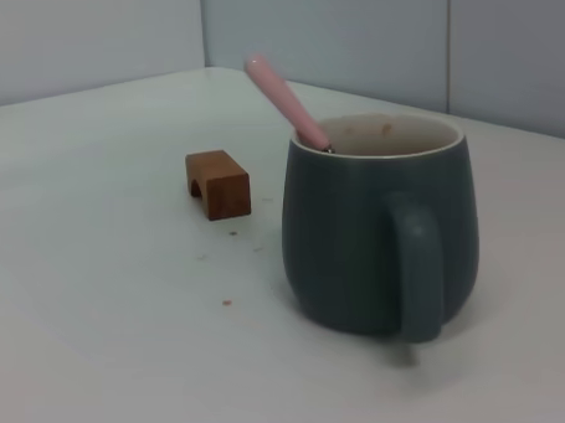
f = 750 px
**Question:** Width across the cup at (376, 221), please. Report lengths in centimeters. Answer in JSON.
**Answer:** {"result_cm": 8.5}

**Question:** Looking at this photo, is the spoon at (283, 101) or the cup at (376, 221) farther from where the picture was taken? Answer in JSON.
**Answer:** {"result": "spoon"}

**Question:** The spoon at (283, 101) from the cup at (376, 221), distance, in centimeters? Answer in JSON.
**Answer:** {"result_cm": 7.8}

